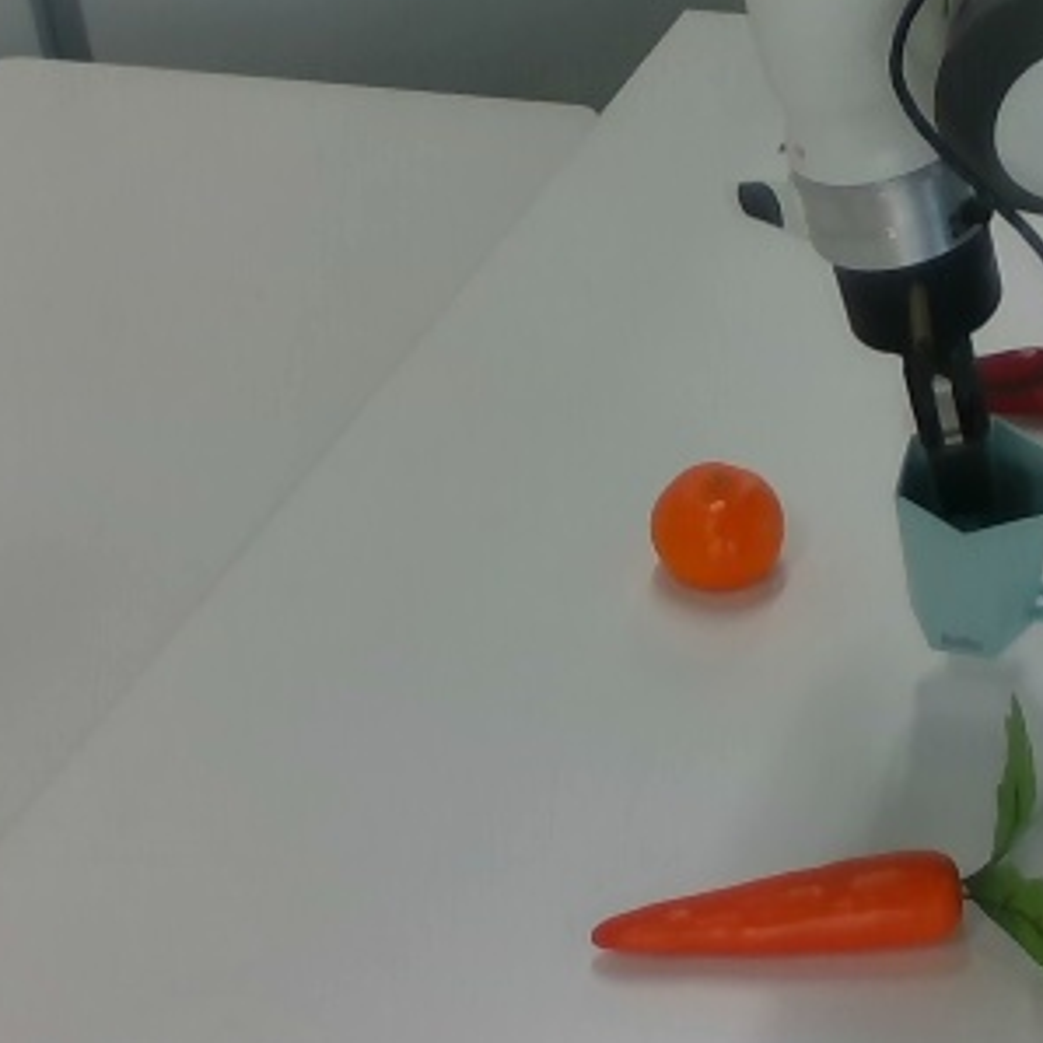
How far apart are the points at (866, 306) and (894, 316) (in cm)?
1.5
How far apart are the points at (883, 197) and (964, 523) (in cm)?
21.6
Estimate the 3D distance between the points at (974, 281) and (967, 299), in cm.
0.8
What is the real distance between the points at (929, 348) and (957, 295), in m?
0.029
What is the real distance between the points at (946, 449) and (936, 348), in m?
0.048
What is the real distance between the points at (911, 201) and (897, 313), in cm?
6.4
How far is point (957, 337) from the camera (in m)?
0.991
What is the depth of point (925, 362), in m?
0.998
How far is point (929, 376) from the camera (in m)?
1.003
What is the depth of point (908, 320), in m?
0.985
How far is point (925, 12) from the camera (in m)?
0.888
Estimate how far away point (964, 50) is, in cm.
81.7
